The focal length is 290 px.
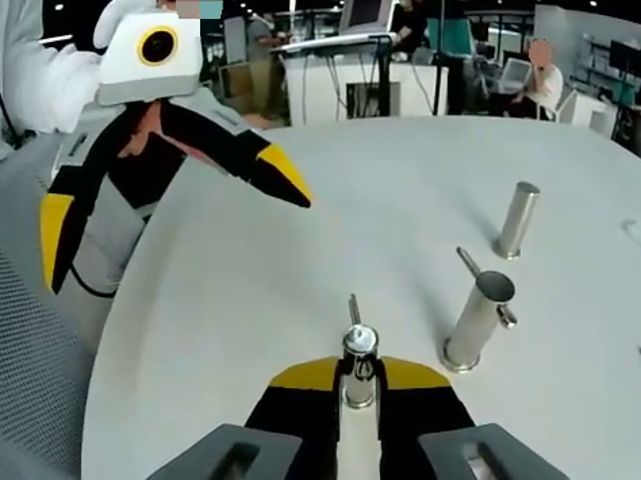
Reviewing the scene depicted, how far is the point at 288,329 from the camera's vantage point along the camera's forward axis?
0.17 m

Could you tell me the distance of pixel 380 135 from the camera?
17.33 inches

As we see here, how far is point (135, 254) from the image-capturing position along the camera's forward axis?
9.70 inches

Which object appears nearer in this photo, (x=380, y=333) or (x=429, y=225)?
(x=380, y=333)

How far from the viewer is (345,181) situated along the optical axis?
1.048 ft

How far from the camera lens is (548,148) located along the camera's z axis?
1.325ft

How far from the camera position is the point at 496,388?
12.3 cm

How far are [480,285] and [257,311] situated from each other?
5.47 inches

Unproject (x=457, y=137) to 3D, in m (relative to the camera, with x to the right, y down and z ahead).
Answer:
(0.233, -0.177, 0.430)

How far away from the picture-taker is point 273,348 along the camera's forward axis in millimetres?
163

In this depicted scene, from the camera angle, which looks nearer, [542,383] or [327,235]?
[542,383]

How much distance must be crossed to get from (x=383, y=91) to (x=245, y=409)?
0.87m

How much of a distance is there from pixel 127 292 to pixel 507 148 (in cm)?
55.7

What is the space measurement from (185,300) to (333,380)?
15.0 centimetres

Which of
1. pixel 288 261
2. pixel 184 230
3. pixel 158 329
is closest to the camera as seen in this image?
pixel 158 329

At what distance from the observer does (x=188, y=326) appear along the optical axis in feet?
0.59

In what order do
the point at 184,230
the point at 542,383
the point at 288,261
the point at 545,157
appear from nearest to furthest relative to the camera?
the point at 542,383 → the point at 288,261 → the point at 184,230 → the point at 545,157

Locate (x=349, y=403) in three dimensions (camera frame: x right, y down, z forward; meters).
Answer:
(0.013, 0.084, 0.130)

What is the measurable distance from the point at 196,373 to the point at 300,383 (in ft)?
0.32

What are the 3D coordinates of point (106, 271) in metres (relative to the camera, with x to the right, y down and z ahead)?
(-0.220, 0.033, 0.232)

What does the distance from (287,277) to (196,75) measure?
0.534ft

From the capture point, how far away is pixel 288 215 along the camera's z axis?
0.899ft

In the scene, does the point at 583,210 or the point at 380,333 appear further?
the point at 583,210
